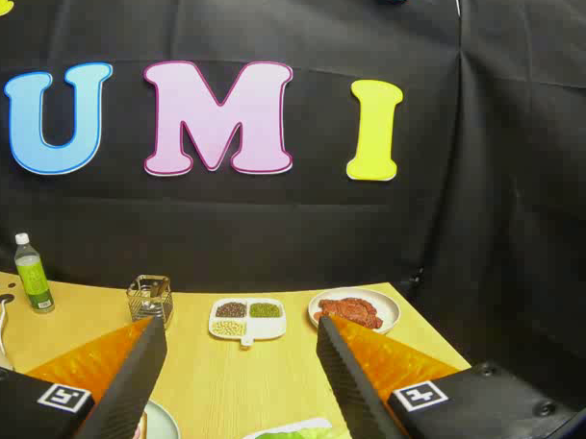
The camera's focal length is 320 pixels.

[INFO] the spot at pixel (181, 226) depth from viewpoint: 0.739 m
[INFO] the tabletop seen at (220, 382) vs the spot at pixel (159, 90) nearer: the tabletop seen at (220, 382)
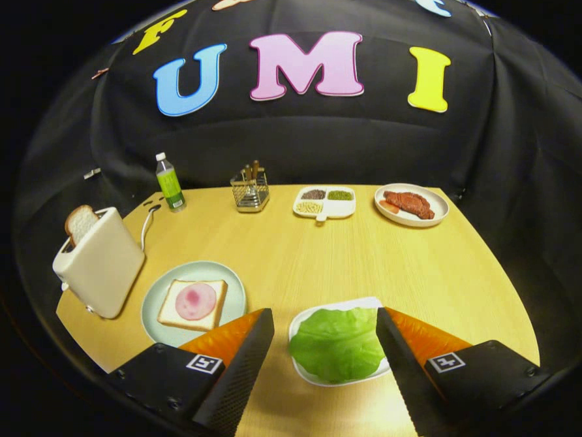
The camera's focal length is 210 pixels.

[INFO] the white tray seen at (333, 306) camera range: 0.278 m
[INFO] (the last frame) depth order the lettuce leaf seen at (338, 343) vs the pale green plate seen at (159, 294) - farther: the pale green plate
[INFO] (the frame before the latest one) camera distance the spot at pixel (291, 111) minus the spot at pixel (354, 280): -0.169 m
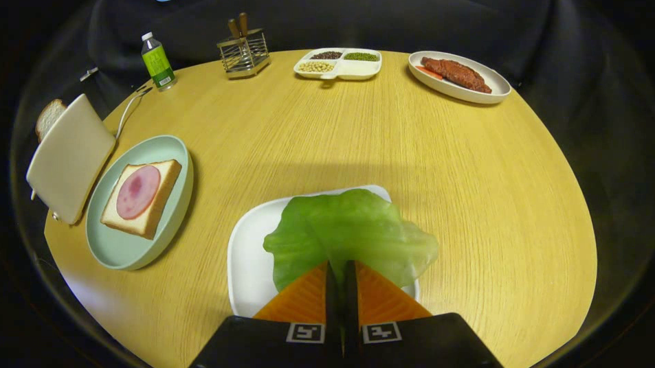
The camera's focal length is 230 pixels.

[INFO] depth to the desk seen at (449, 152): 0.225 m
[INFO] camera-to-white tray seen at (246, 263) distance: 0.160 m
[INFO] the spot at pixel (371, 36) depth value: 0.458 m
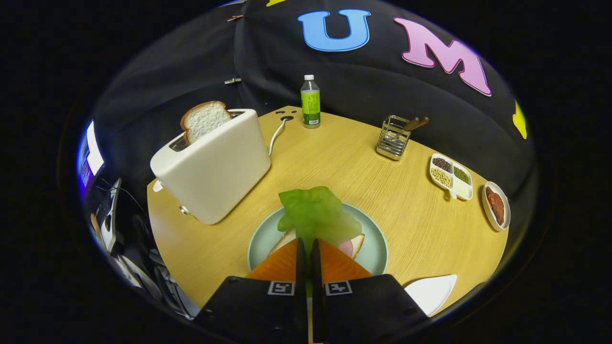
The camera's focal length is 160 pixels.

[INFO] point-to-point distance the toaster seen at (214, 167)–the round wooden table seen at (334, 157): 0.280 m
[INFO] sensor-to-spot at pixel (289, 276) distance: 0.078 m
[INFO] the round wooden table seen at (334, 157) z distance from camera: 0.391 m
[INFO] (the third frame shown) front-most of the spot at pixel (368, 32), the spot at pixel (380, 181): the spot at pixel (380, 181)
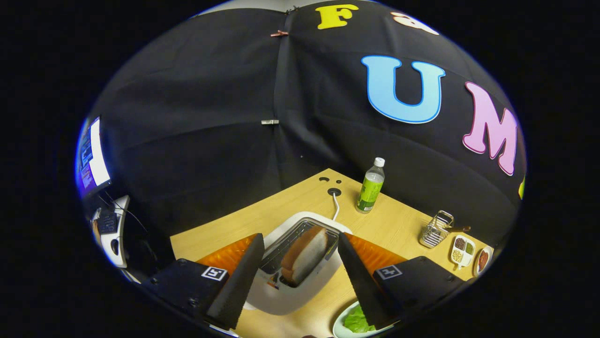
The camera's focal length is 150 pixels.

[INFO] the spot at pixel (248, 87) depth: 0.622 m
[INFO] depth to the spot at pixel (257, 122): 0.759 m
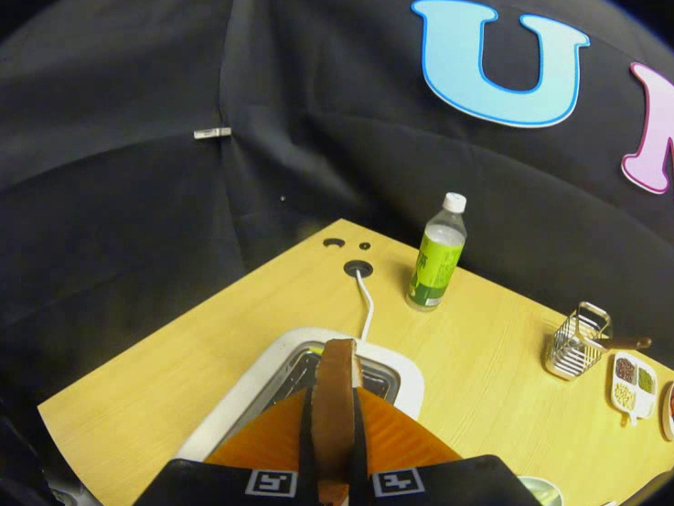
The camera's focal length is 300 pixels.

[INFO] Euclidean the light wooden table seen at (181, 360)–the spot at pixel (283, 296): 0.205 m
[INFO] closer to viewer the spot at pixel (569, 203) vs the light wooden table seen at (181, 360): the light wooden table seen at (181, 360)
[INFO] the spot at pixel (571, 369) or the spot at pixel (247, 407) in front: the spot at pixel (247, 407)
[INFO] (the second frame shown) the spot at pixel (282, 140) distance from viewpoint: 0.665 m
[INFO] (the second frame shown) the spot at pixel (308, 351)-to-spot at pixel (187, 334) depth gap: 0.045 m
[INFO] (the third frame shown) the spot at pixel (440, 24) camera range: 0.378 m
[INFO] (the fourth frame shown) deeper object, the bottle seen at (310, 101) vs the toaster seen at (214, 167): the bottle
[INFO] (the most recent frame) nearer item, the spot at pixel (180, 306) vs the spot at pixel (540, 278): the spot at pixel (540, 278)
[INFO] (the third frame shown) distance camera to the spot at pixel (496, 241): 0.157 m
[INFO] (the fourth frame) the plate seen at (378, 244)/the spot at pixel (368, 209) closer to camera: the plate seen at (378, 244)
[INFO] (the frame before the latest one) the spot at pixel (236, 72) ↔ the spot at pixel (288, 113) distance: 0.400 m
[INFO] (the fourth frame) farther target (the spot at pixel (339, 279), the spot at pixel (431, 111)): the spot at pixel (431, 111)
